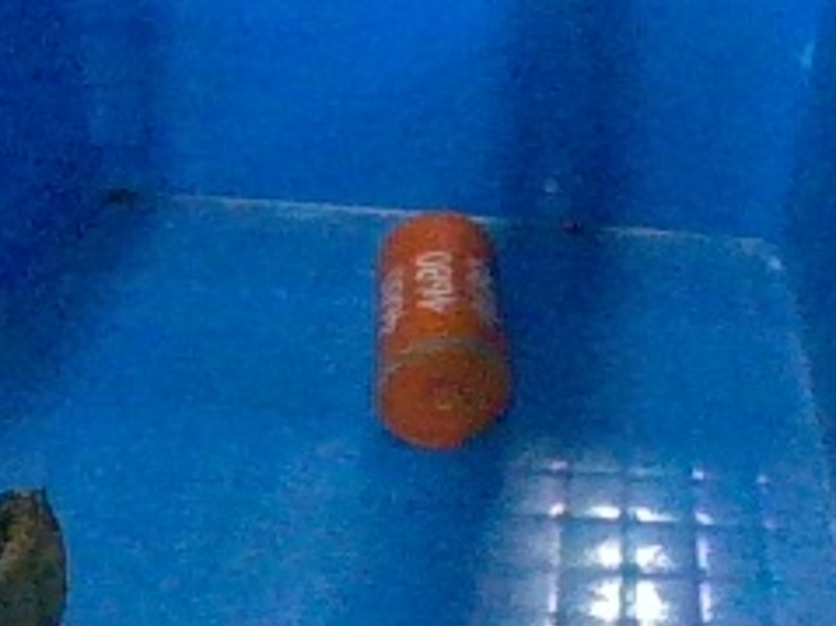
1. Does the orange caps measure wider than 2cm across? Write 1 for yes and 0 for no.
1
